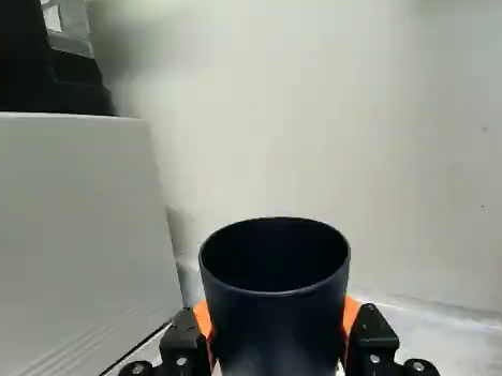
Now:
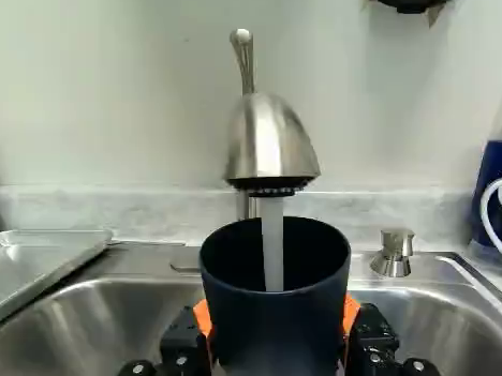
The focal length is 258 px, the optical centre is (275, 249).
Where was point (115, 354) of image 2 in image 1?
out of view
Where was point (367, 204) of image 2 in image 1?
out of view
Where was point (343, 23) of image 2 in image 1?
out of view
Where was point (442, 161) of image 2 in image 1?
out of view
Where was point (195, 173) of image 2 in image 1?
[434, 289]
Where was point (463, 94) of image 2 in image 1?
out of view
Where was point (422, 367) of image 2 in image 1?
on the gripper
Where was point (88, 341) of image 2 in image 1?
out of view
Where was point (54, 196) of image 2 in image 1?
hidden
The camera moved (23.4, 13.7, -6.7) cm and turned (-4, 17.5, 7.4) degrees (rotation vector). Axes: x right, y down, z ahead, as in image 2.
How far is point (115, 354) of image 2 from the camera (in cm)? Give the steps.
Same point in image 1: out of view, so can't triangulate
Depth ~ 36.2 cm
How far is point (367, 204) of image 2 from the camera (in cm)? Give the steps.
Same point in image 1: out of view, so can't triangulate
Depth ~ 41.4 cm
